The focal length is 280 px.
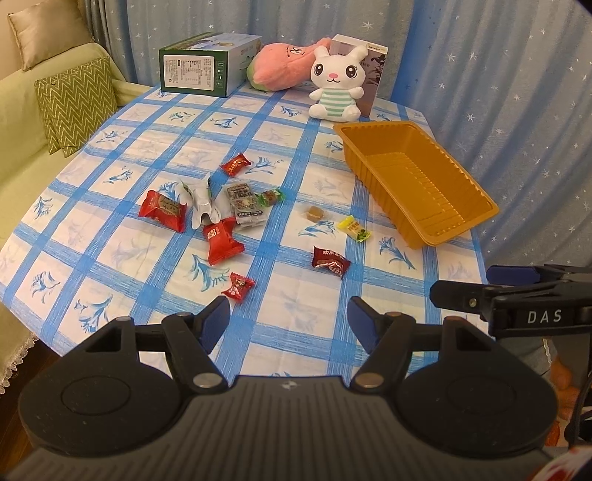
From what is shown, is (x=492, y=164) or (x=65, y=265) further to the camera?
(x=492, y=164)

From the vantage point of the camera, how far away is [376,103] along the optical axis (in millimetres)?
726

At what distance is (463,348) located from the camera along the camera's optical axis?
72 millimetres

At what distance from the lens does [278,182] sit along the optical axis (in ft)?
1.473

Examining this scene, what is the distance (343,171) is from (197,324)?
43.9cm

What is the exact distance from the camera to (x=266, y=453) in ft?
0.129

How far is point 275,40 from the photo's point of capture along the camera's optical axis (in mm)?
784

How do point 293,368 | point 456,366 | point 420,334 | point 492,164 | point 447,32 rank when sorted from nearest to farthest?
point 456,366 < point 420,334 < point 293,368 < point 447,32 < point 492,164

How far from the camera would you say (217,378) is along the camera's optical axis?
61 mm

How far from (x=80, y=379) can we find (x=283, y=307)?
0.275 meters

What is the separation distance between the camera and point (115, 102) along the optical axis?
107.5 centimetres

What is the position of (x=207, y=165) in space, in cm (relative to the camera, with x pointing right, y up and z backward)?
(-14.2, 12.1, -45.7)

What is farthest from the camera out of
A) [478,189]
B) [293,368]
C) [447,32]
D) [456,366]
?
[447,32]

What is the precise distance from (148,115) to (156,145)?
0.139 metres

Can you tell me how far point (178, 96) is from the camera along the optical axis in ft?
2.013

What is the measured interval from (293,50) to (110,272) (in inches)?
25.92

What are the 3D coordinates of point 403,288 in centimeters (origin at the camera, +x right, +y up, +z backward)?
(15.6, -7.3, -34.9)

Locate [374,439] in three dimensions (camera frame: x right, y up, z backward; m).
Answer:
(0.017, -0.040, -0.041)

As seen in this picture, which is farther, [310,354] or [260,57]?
[260,57]

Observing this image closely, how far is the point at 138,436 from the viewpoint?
0.038 meters

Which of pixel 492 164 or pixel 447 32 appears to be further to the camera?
pixel 492 164

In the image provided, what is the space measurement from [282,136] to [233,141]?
10.1 centimetres

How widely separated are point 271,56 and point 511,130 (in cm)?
72.7
